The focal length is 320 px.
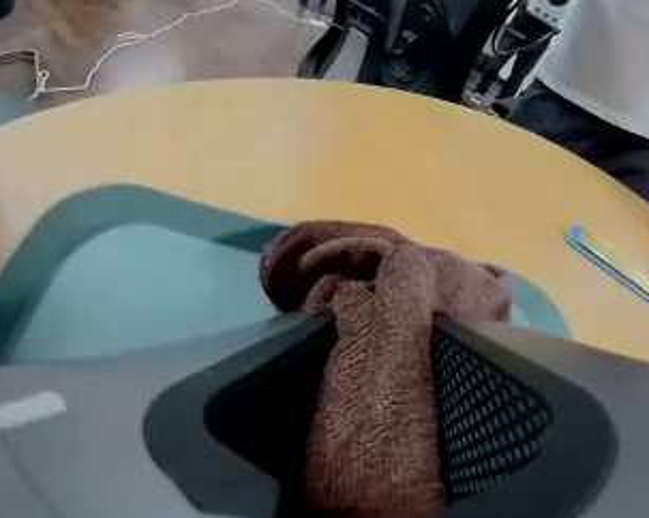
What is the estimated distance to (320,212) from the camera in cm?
17.1

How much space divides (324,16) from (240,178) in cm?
347.5

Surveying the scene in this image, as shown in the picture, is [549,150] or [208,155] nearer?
[208,155]

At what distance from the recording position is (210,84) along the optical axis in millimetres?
207

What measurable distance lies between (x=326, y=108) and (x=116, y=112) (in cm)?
14.6

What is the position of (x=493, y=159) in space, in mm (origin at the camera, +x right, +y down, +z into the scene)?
(156, -86, 262)

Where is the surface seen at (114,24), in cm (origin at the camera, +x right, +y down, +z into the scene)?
(-152.9, -144.1, 168.4)

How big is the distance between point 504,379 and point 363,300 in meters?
0.06

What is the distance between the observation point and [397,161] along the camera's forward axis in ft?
0.71

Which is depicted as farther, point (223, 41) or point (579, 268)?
point (223, 41)

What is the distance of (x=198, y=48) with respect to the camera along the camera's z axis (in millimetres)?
1773

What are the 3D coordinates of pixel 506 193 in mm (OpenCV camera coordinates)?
(148, -47, 234)

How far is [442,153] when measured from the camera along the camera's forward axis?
24.2cm

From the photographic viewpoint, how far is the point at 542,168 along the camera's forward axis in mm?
284

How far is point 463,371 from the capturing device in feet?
0.27

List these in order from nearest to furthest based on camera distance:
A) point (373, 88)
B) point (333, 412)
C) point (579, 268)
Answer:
point (333, 412) → point (579, 268) → point (373, 88)

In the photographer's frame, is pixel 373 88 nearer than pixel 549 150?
Yes

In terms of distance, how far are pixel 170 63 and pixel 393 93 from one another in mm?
1921

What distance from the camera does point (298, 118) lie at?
0.699ft

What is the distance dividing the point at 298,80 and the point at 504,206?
199 mm

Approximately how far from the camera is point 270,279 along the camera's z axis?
141mm

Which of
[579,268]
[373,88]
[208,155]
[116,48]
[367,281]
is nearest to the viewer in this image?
[367,281]

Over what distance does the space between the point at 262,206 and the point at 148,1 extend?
9.946ft
